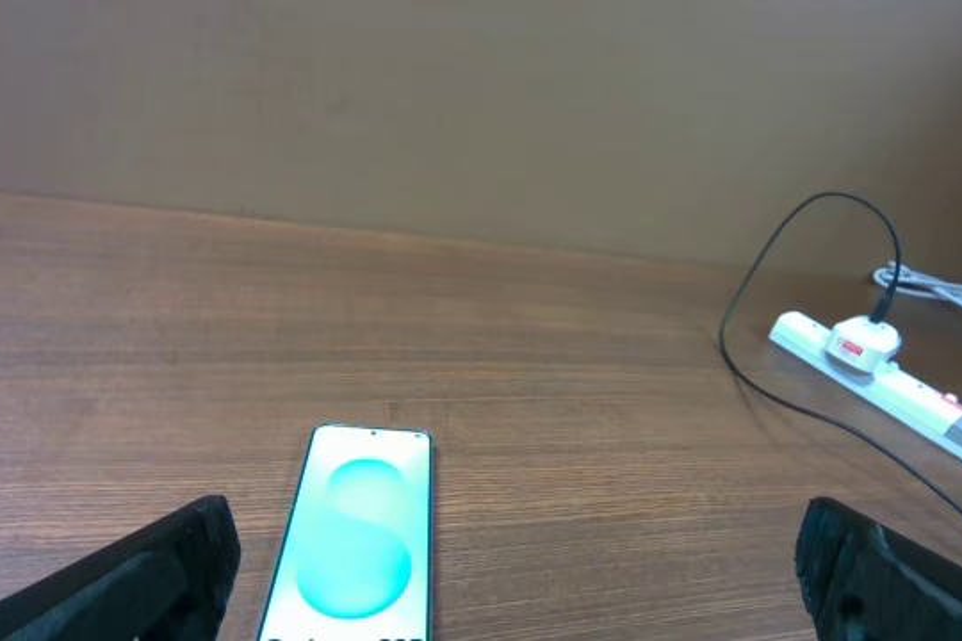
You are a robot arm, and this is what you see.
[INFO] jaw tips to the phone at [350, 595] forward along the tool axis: 10.2 cm
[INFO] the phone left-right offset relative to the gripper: 7.6 cm to the left
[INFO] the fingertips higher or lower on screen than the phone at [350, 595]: higher
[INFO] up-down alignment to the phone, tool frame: 14.5 cm down
